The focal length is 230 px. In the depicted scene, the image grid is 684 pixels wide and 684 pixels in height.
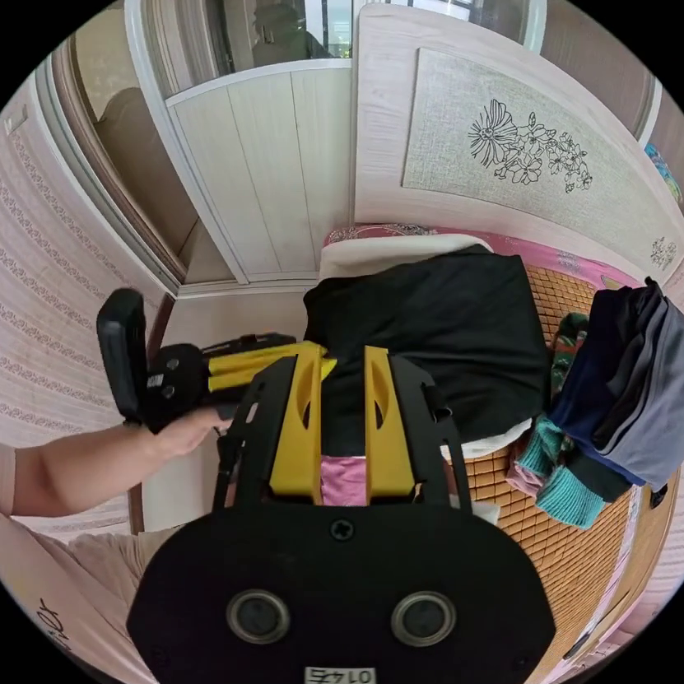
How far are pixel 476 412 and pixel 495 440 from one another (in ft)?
0.20

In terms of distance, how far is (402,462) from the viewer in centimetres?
6.4

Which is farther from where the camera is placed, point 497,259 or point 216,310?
point 216,310

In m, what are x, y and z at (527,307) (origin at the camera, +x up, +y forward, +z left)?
(0.052, 0.272, -0.271)

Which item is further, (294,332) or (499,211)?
(294,332)

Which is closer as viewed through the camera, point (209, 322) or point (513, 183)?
point (513, 183)

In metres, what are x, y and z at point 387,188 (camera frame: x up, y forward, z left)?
(0.421, 0.547, -0.124)

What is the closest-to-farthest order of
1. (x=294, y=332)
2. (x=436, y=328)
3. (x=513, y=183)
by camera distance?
(x=436, y=328), (x=513, y=183), (x=294, y=332)

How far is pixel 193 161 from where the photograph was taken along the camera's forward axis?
56.9 centimetres

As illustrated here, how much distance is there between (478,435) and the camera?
22.4cm

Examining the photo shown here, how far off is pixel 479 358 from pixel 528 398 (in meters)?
0.10

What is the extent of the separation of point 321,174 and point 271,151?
19.1 centimetres

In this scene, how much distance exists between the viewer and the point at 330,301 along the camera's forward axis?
28.3 cm

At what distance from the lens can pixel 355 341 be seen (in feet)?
0.86

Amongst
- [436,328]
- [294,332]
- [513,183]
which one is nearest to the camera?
[436,328]

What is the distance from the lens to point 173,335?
3.800 feet

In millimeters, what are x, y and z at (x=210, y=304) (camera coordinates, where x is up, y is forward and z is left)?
(224, 1234, 782)

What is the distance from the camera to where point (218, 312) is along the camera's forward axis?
1.21 meters

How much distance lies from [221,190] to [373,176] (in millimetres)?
593

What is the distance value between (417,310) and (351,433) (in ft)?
0.53

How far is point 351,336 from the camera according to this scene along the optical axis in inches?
10.39

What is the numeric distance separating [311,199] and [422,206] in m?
0.42

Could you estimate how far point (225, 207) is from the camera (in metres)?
0.78
